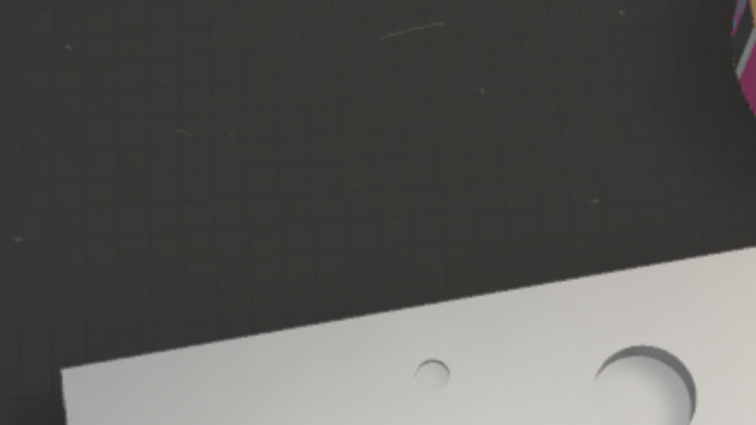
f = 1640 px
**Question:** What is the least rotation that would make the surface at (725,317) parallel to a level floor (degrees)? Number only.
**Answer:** 0

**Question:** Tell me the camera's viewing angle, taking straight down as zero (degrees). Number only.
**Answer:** 21

